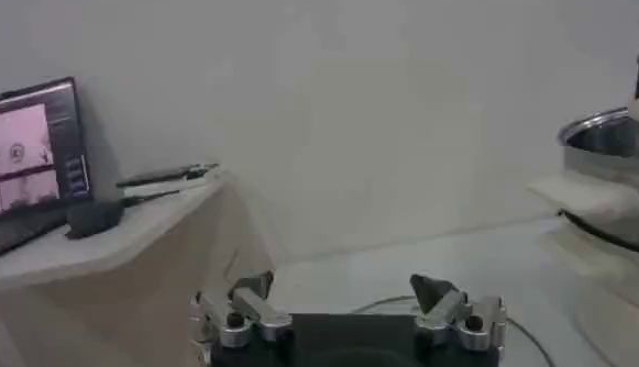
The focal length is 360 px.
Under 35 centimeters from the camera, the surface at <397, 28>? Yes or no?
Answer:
no
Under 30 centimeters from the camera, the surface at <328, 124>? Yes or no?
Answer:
no
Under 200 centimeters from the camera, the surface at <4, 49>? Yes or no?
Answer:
yes
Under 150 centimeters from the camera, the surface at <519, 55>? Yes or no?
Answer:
yes
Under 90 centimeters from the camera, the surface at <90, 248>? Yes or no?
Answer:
yes
